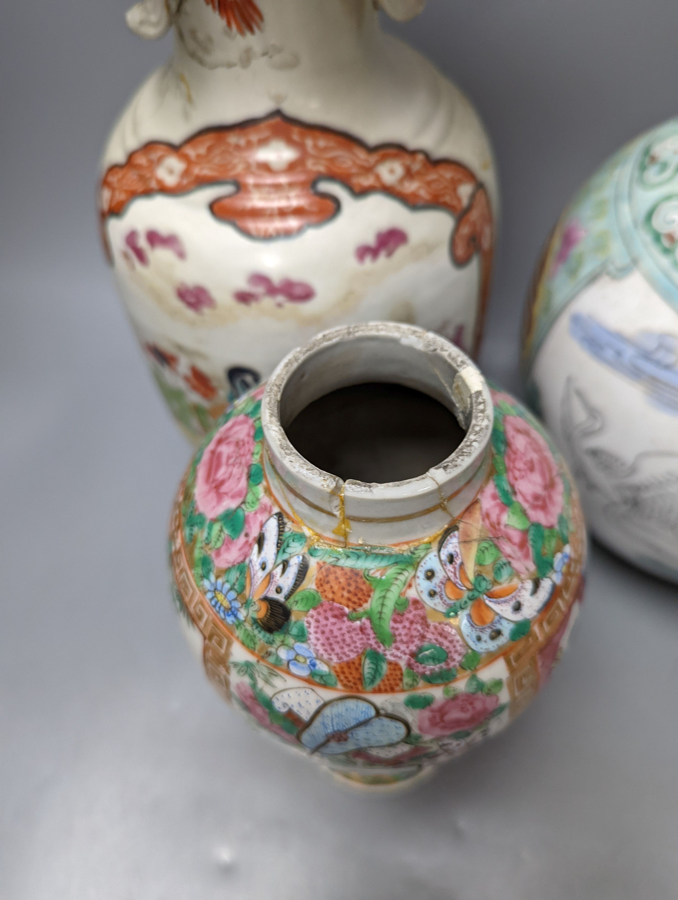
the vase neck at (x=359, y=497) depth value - 370 mm
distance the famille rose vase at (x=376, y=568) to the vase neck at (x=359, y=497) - 27 mm
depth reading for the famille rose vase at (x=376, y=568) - 386 mm
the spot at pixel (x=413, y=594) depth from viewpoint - 384 mm
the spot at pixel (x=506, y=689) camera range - 406 mm
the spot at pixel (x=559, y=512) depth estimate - 416 mm
